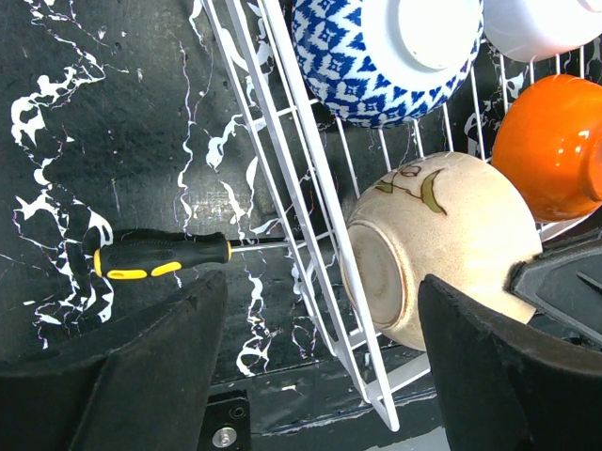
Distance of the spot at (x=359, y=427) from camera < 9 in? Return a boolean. false
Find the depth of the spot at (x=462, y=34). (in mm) 200 mm
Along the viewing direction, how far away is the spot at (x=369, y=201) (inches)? 8.5 in
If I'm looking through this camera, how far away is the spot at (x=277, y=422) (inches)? 14.4 in
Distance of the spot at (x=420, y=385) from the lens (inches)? 16.2 in
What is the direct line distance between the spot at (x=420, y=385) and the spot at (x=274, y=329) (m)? 0.185 m
